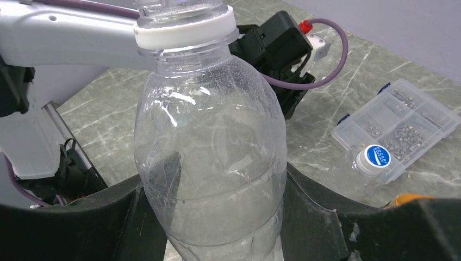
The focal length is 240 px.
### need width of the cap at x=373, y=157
1.4 in, roughly.

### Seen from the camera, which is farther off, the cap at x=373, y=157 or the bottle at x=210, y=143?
The cap is further.

